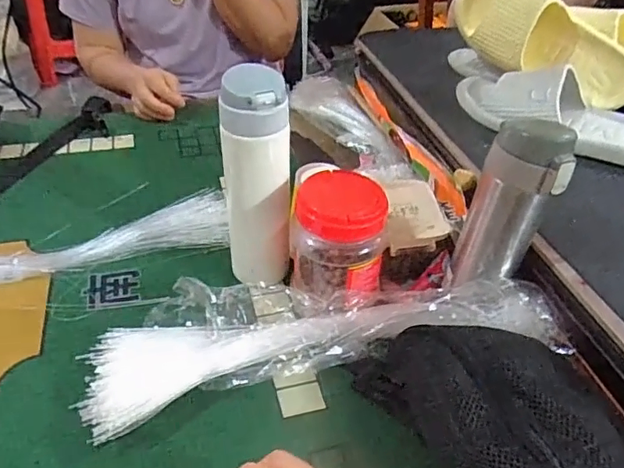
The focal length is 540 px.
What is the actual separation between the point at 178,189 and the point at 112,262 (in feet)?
0.561

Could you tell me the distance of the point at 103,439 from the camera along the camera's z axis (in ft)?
1.415

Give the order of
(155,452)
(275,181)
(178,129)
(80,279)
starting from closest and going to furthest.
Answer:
(155,452) < (275,181) < (80,279) < (178,129)

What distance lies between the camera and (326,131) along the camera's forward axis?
892 mm

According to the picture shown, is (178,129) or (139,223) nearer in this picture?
(139,223)

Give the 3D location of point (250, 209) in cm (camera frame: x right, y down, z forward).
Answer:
(-6.0, -2.4, 53.6)

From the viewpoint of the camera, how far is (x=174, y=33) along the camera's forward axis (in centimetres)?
105.3

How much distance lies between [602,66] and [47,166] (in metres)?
0.769

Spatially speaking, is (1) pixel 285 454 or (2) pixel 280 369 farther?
(2) pixel 280 369

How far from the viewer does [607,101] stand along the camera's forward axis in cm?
70.4

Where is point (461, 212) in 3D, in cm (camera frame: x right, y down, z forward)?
(14.6, -2.1, 51.9)

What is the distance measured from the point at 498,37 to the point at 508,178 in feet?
1.162

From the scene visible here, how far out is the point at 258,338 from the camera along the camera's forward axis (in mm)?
492

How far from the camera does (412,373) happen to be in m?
0.460

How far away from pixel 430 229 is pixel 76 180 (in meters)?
0.486

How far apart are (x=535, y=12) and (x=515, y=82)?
0.297 feet

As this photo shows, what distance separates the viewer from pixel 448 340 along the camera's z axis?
447 millimetres

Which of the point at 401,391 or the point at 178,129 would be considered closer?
the point at 401,391

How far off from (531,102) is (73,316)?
564 millimetres

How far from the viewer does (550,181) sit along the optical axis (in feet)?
1.392

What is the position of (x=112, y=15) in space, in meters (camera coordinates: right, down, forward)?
(-0.388, -0.426, 1.077)

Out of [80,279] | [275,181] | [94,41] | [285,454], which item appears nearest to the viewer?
[285,454]

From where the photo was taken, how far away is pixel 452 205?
1.714 feet
